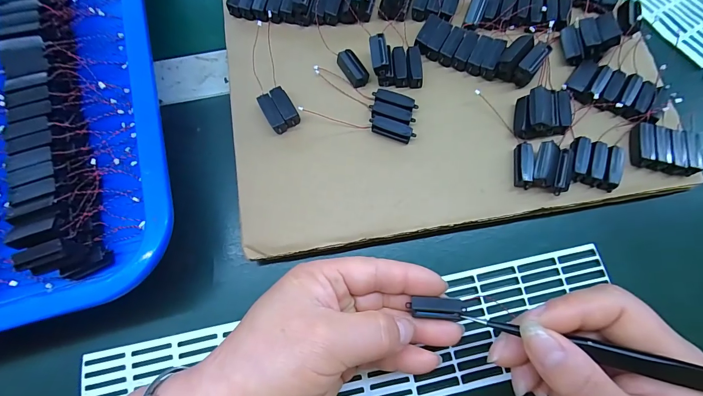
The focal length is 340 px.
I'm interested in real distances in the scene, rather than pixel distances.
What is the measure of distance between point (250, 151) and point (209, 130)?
5.0cm

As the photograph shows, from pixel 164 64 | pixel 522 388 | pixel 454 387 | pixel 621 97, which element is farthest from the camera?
pixel 164 64

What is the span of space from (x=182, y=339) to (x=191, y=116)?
158 mm

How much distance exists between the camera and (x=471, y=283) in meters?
0.22

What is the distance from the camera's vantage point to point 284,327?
15.1 cm

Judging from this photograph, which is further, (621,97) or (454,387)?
(621,97)

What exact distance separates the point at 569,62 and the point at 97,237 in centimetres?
34.7

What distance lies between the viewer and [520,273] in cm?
22.4

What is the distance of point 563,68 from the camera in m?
0.25

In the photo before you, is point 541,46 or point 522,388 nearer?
point 522,388

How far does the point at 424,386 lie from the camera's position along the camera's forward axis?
0.676ft

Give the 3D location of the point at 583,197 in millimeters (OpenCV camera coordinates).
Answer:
(152, -1, 221)

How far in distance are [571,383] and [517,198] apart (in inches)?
4.42

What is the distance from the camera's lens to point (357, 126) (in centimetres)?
23.4

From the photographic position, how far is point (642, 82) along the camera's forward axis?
0.759ft

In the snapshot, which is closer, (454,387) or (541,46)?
(454,387)

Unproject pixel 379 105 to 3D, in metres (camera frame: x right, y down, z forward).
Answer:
(0.019, -0.063, 0.230)

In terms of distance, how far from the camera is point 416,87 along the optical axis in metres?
0.24

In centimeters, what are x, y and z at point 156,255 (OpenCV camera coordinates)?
(-10.6, 3.1, 18.3)

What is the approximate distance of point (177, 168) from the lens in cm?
24.3

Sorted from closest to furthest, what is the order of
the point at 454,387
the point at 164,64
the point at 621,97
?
the point at 454,387
the point at 621,97
the point at 164,64

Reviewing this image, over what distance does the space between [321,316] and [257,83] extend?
0.16 m

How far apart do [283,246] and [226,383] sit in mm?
84
